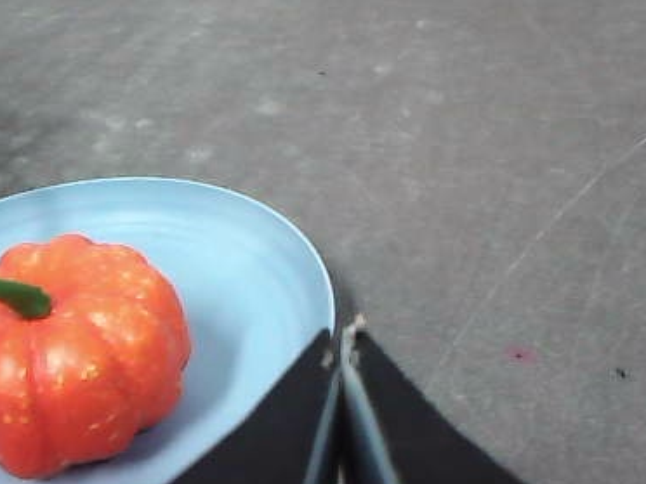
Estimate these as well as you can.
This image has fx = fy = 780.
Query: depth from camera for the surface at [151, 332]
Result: Approx. 251 mm.
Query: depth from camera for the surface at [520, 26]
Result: Approx. 549 mm.
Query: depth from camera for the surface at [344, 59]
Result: Approx. 523 mm.
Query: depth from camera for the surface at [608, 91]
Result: Approx. 465 mm.
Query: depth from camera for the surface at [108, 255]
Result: Approx. 269 mm.
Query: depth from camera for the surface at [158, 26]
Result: Approx. 586 mm.
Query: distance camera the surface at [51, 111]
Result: Approx. 483 mm.
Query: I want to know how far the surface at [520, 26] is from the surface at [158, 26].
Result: Approx. 267 mm.
